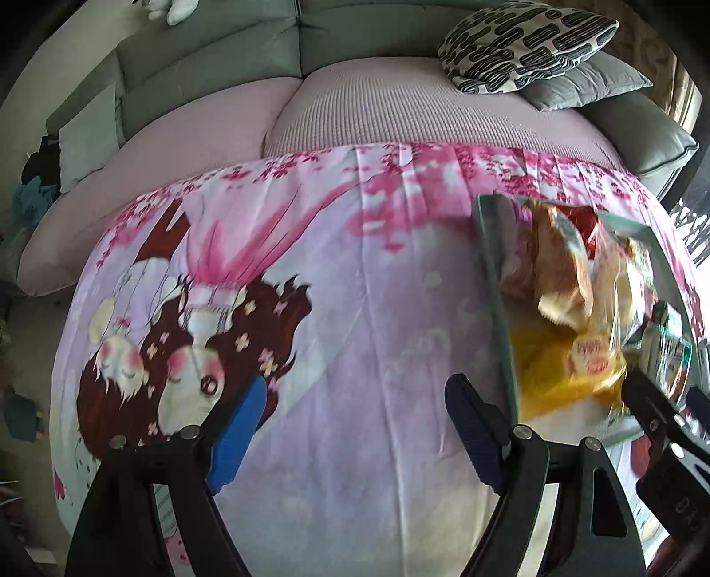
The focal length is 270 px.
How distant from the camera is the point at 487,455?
2.75 inches

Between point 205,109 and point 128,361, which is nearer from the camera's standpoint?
point 128,361

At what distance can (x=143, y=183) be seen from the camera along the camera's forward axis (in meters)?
0.393

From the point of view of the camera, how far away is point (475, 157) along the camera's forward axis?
11.14 inches

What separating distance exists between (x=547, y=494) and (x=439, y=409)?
0.118 metres

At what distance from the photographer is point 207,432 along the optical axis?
0.236 feet

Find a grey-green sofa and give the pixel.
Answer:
(213, 58)

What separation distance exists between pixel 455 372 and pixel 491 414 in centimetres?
10.4

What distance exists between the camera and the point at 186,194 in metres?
0.311

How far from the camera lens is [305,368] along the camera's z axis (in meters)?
0.195

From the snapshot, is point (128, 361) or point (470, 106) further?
point (470, 106)

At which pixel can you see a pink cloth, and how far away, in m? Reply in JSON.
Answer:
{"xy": [355, 310], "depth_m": 0.210}

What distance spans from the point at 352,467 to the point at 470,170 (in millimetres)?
320

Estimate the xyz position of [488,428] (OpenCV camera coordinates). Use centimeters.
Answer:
(4.3, 4.0, 7.4)

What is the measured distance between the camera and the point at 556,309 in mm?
132

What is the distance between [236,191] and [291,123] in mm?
201

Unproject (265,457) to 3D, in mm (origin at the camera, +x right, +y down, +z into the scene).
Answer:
(-64, 110, 168)

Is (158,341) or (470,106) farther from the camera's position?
(470,106)

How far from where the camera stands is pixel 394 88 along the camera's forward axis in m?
0.381

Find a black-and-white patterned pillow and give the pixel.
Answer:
[524,40]
